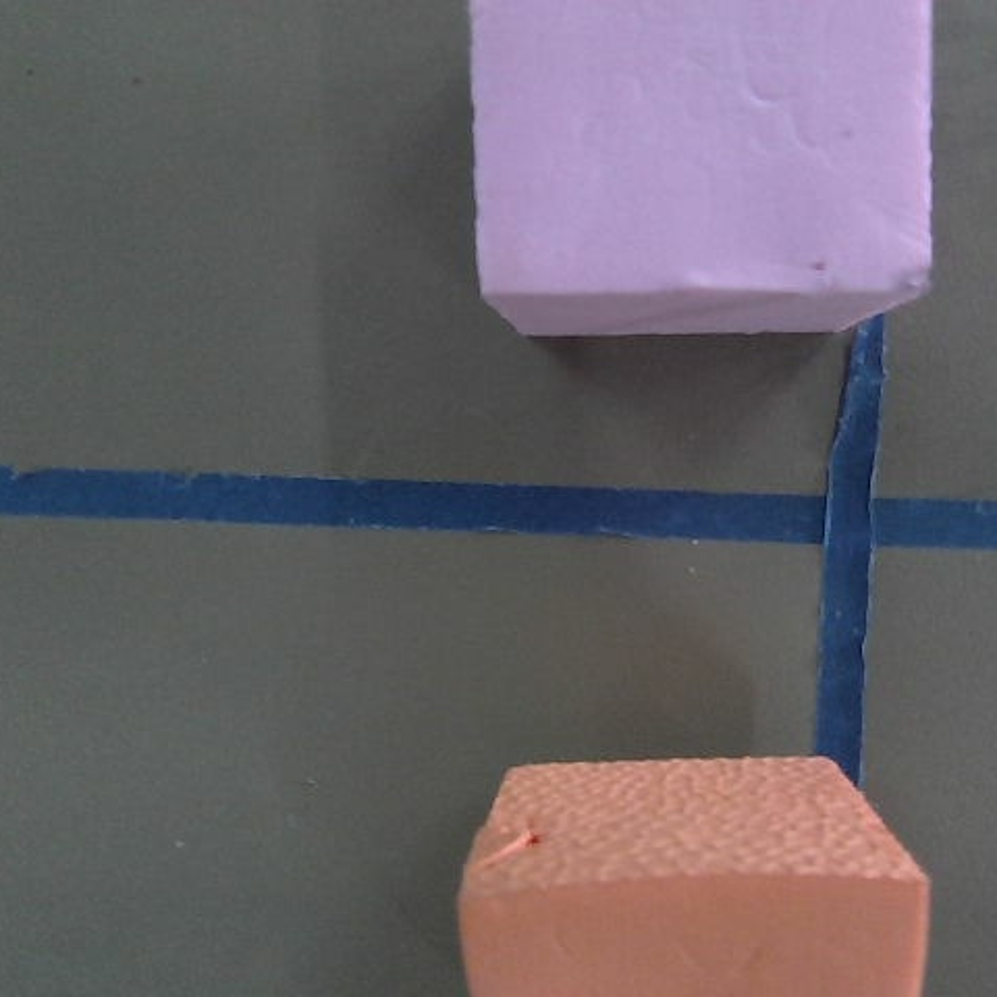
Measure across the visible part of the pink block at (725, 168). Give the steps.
True size: about 6.1 cm
Opposite edges: (474, 168), (931, 168)
Size in the image = 931 - 474 = 457 px
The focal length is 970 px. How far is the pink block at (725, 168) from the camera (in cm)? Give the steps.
Distance from the camera = focal length * true size / size in the image = 970 * 6.1 / 457 = 12.9 cm
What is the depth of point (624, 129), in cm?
12.9
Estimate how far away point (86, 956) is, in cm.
19.7
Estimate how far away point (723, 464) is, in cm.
19.1
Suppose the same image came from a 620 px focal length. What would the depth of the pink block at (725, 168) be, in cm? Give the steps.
Distance from the camera = focal length * true size / size in the image = 620 * 6.1 / 457 = 8.3 cm
